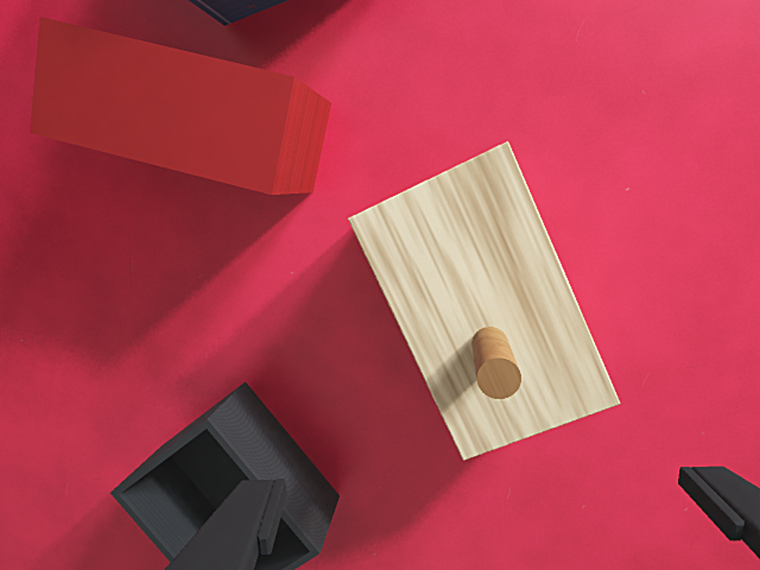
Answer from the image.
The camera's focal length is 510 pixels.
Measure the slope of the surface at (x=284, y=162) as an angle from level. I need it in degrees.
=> 90
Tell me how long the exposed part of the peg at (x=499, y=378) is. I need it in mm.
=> 33
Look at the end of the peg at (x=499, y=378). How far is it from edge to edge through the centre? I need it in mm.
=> 13
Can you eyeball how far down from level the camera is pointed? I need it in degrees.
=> 77
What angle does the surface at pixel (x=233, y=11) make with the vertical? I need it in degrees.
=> 0
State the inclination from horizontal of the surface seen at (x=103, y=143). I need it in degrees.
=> 0
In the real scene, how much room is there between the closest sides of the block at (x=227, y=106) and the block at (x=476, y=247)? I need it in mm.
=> 28
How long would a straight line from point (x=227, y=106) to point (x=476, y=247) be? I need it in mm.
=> 97
